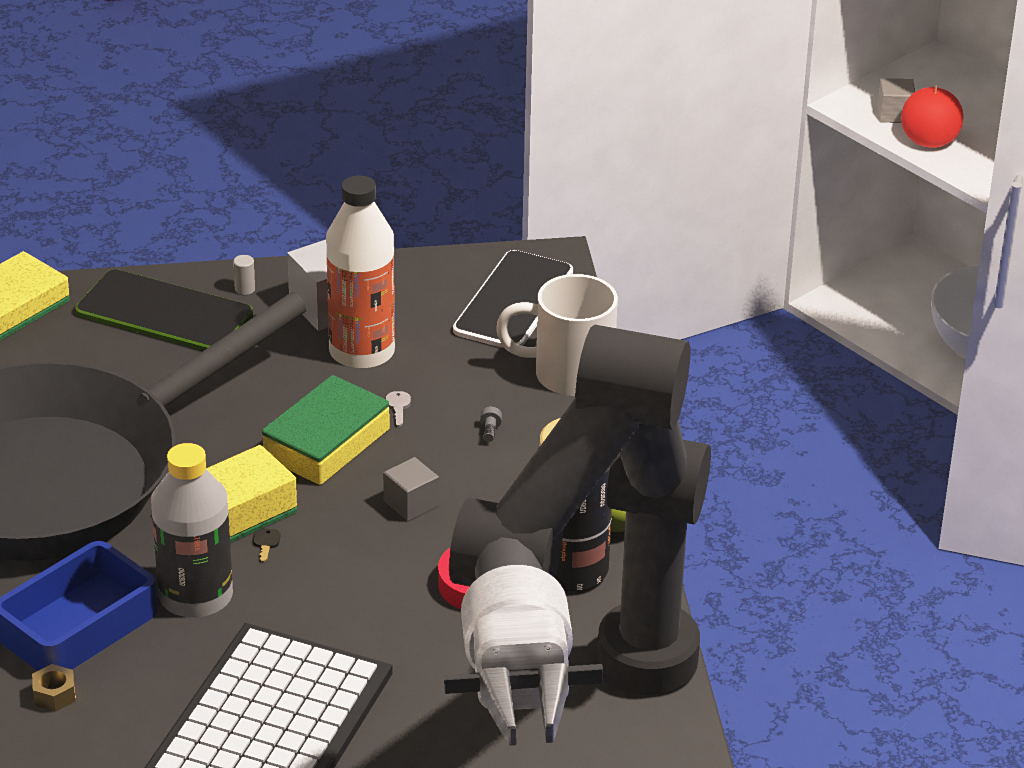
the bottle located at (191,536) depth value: 2.3 m.
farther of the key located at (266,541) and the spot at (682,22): The spot at (682,22).
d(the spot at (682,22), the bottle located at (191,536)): 1.3 m.
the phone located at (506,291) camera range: 2.7 m.
